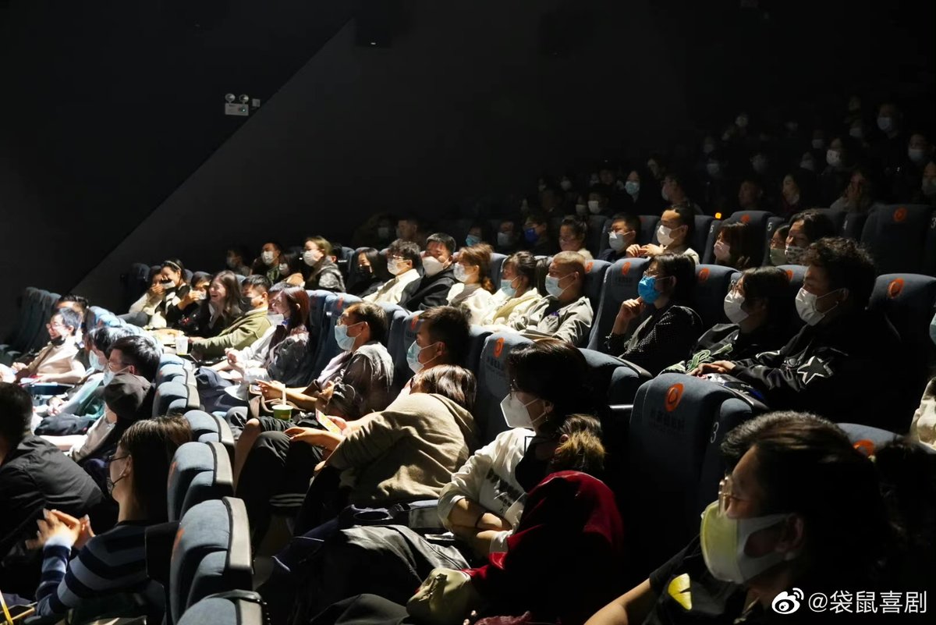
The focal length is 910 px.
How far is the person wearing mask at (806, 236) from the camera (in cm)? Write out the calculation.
Edge pixels: (785, 261), (832, 218)
Physical size ≈ 23.6 cm
Size in pixels = sqrt((832 - 785)^2 + (261 - 218)^2) = 64 px
Depth = focal length * physical size / size in pixels = 910 * 23.6 / 64 = 335.6 cm
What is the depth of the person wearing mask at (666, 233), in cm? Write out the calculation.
Edge pixels: (626, 254), (698, 254)
Physical size ≈ 35.7 cm
Size in pixels = 698 - 626 = 72 px
Depth = focal length * physical size / size in pixels = 910 * 35.7 / 72 = 451.2 cm
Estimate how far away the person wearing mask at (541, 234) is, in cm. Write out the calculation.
Edge pixels: (539, 213), (539, 254)
Physical size ≈ 26.8 cm
Size in pixels = 254 - 213 = 41 px
Depth = focal length * physical size / size in pixels = 910 * 26.8 / 41 = 594.8 cm
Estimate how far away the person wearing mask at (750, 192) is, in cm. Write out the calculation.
Edge pixels: (750, 178), (750, 210)
Physical size ≈ 19.0 cm
Size in pixels = 210 - 178 = 32 px
Depth = focal length * physical size / size in pixels = 910 * 19.0 / 32 = 540.3 cm
